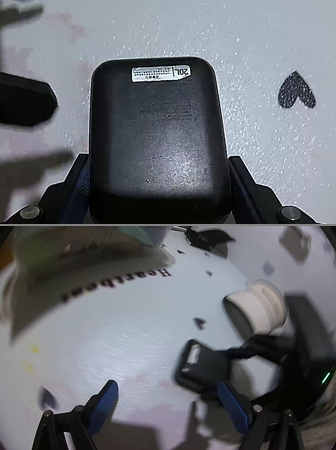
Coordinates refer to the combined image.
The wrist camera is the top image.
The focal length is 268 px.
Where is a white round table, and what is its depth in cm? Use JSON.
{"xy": [201, 2], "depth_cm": 16.7}
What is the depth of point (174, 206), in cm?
9.9
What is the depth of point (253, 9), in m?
0.17
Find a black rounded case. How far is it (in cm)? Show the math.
Position in the image: (157, 141)
Endpoints: (88, 148), (225, 143)
Size in the image = √((225 - 88)² + (148 - 143)²) = 137 px
Real size ≈ 5.9 cm
Depth = focal length · real size / size in the image = 268 · 5.9 / 137 = 11.5 cm
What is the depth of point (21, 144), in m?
0.14
